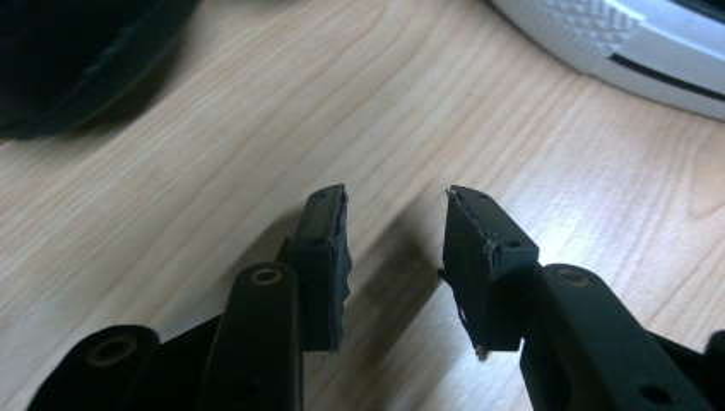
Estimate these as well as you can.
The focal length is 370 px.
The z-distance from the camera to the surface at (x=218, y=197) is 11.7 cm.
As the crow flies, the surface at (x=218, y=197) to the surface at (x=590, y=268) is 12.1 cm.
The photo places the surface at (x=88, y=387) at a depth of 5.0 cm.
